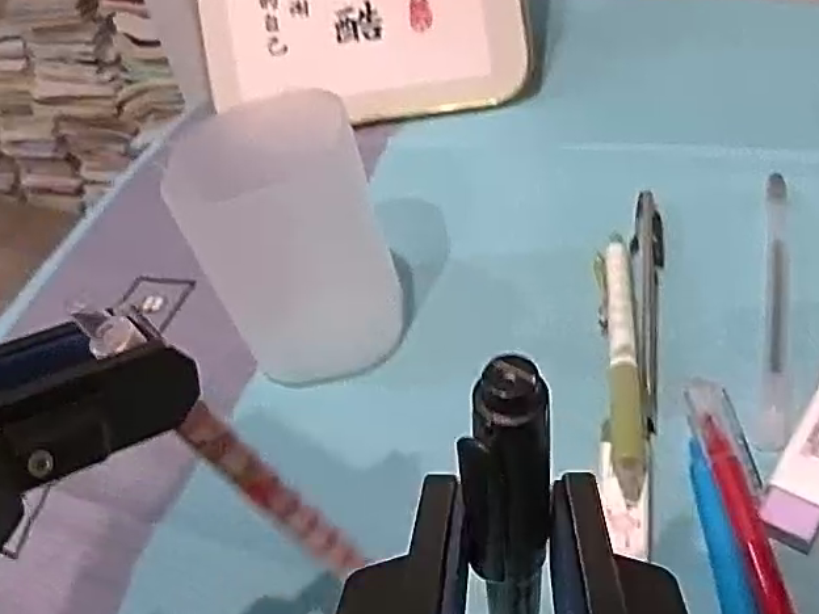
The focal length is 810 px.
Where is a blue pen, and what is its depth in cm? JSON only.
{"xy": [723, 549], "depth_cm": 23.4}
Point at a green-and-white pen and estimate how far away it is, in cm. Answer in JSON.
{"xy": [621, 365], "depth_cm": 28.2}
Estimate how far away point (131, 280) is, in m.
0.391
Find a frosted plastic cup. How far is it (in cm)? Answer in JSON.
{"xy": [290, 247], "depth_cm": 27.3}
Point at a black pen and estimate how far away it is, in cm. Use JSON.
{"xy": [651, 260], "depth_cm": 33.3}
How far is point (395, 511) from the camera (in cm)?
27.2
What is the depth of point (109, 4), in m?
1.037
